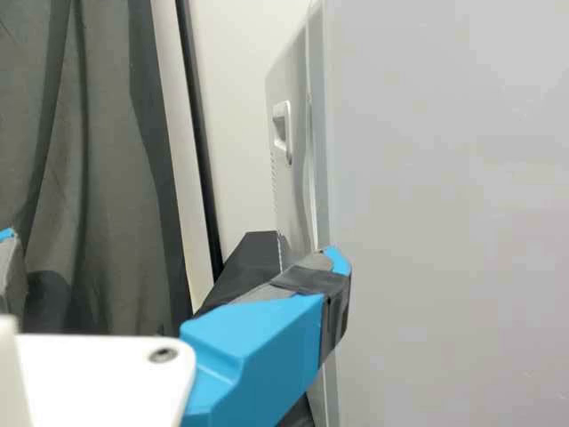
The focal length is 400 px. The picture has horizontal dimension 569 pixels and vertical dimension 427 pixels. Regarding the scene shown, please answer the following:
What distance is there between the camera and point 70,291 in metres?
0.697

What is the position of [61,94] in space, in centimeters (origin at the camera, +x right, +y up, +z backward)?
(-35.9, 19.6, -65.6)

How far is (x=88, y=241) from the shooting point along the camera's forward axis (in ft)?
2.379

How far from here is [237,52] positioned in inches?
26.94

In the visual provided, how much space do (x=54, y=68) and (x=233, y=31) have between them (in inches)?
11.54

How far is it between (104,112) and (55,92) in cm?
7.7

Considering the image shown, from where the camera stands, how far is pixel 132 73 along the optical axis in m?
0.673

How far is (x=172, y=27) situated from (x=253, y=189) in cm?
30.6

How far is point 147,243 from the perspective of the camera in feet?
2.415

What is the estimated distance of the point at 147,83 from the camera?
2.247 feet

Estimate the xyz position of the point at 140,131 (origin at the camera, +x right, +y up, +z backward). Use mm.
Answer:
(-247, 146, -699)

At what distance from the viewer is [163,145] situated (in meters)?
0.711

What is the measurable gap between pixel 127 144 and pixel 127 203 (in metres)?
0.102

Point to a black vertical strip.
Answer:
(200, 133)

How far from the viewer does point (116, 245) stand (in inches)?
28.61
